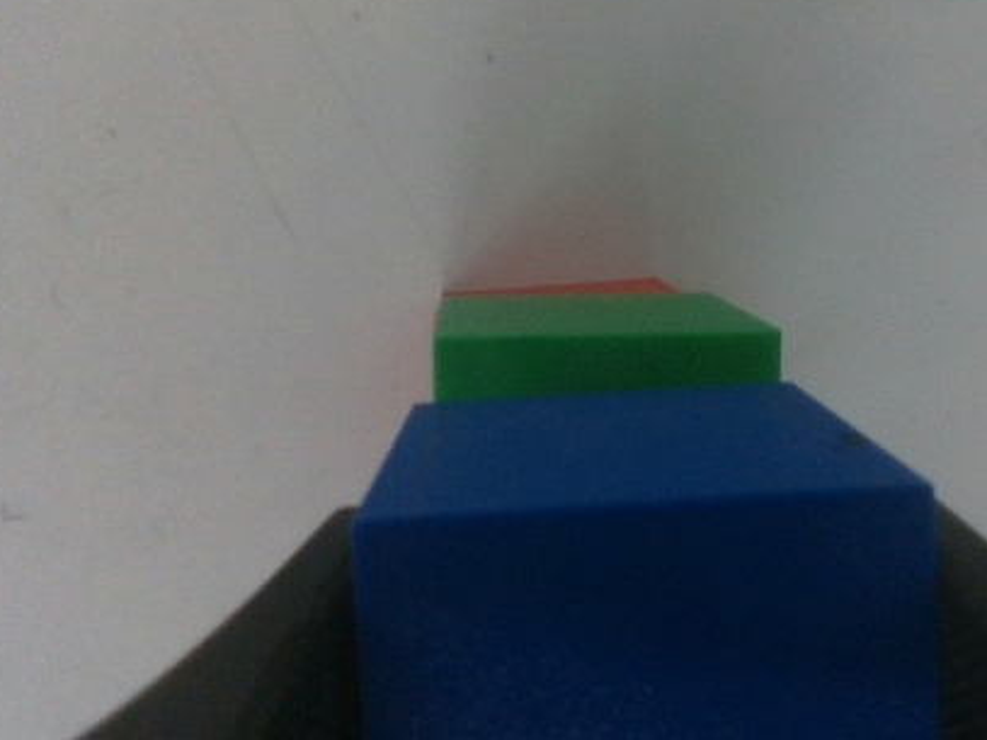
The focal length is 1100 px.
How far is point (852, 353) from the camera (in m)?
0.260
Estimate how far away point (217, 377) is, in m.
0.244
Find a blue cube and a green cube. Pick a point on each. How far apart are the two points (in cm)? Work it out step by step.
Blue cube: pixel (641, 573), depth ≈ 10.5 cm
Green cube: pixel (600, 345), depth ≈ 17.7 cm
Difference across the image ≈ 2.0 cm
Depth difference = 17.7 - 10.5 = 7.2 cm
Total distance = √(difference across the image² + depth difference²) = √(2.0² + 7.2²) = 7.5 cm
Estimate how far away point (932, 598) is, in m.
0.100
